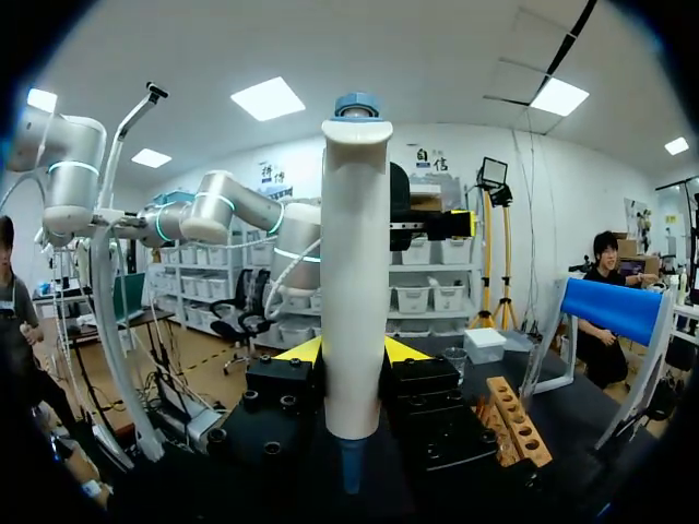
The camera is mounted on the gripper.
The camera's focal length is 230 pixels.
closer one (the spot at (471, 112), the pipette at (356, 251)): the pipette at (356, 251)
the spot at (453, 188) distance from lens: 2.3 m
depth separation the spot at (464, 394) to the spot at (190, 329): 2.2 m
depth at the spot at (217, 88): 1.5 m
the pipette at (356, 251) to the spot at (453, 188) straight line: 2.6 m
